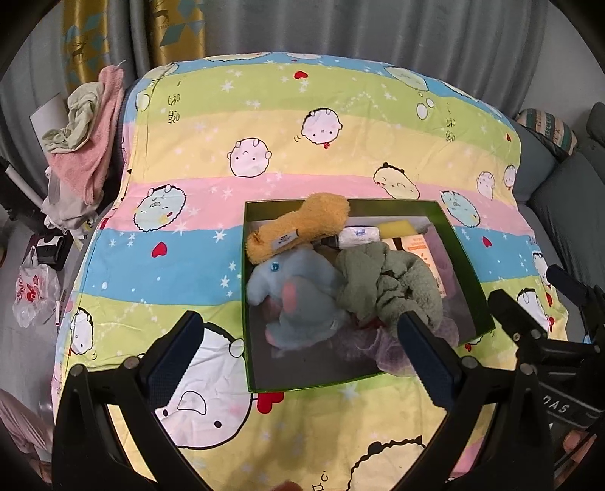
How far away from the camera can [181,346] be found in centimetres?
8.1

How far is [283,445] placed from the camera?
17.4 cm

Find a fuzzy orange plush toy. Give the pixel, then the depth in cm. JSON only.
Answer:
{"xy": [299, 227], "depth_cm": 18.6}

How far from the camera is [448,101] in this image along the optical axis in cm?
38.0

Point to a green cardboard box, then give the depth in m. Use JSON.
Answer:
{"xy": [248, 302], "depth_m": 0.200}

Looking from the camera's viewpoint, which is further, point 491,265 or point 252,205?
point 491,265

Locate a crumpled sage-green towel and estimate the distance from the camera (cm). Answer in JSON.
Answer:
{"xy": [386, 283], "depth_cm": 17.8}

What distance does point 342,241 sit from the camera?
0.244 meters

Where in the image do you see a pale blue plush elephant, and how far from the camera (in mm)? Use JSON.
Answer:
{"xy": [299, 298], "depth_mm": 169}

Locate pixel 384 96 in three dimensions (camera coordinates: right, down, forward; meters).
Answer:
(0.157, -0.291, 0.359)

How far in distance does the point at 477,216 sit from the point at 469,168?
13.2 cm

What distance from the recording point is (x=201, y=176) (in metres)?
0.379

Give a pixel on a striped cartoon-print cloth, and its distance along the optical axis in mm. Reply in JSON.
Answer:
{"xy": [303, 144], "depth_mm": 386}

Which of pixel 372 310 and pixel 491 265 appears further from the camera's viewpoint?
pixel 491 265

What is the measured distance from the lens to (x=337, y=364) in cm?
22.0

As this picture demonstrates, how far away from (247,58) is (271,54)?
0.055 m

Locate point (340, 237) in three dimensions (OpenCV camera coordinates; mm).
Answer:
(40, -11, 244)

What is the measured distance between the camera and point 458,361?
0.064 meters

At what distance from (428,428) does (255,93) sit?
1.818 feet

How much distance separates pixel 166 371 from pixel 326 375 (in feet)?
0.606

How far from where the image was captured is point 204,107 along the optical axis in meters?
0.329
